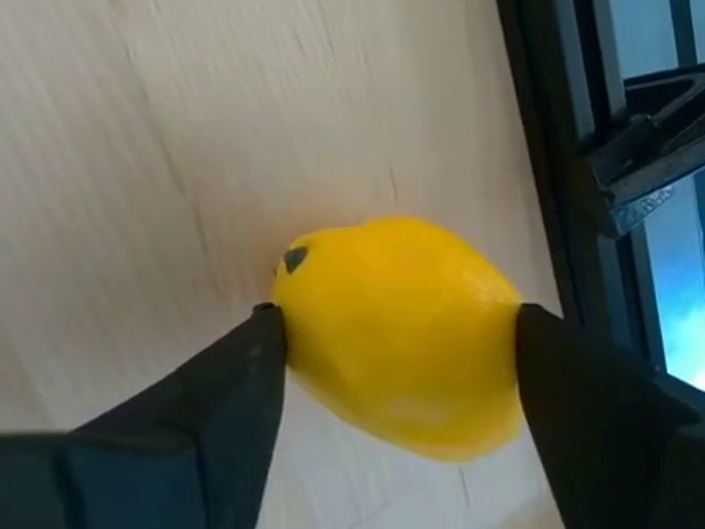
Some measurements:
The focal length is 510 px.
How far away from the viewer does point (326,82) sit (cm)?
12.5 centimeters
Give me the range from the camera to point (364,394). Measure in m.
0.101 meters
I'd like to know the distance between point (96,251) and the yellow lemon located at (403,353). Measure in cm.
7.0 centimeters
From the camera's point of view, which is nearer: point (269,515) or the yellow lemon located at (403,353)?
the yellow lemon located at (403,353)
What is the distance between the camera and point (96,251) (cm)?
11.0 centimeters
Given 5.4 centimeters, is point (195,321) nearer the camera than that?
nope
